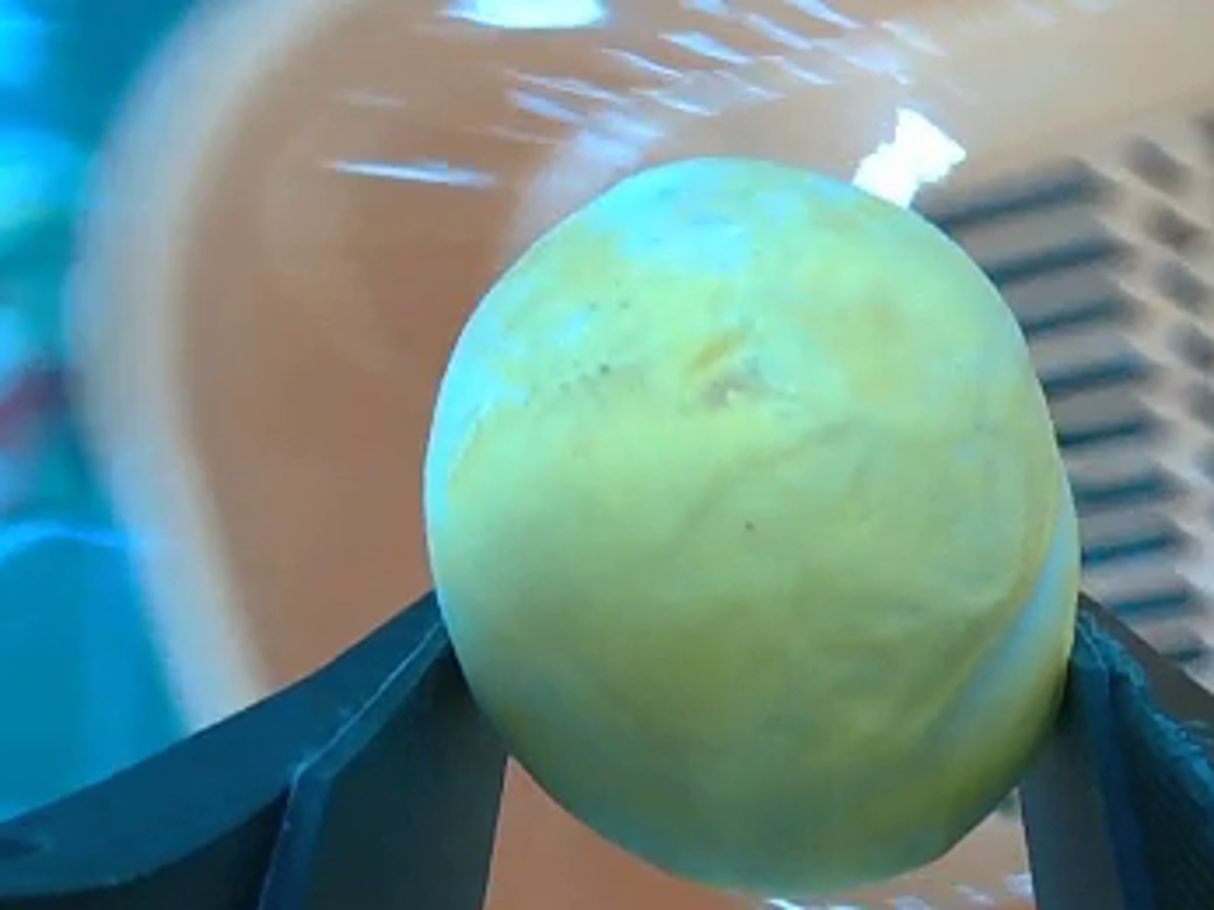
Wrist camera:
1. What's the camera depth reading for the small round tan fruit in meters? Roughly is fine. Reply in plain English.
The small round tan fruit lies at roughly 0.10m from the camera.
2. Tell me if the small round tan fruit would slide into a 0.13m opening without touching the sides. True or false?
true
